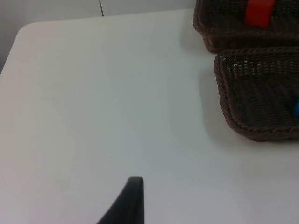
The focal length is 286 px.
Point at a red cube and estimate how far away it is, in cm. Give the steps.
Position in the image: (258, 11)
Endpoints: (246, 9), (271, 14)
Size in pixels = √((271 − 246)² + (14 − 9)²) = 25 px
True size ≈ 5.3 cm
Depth = focal length × true size / size in pixels = 286 × 5.3 / 25 = 60.6 cm
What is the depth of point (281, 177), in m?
0.426
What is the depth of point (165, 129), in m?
0.496
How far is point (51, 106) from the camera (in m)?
0.549
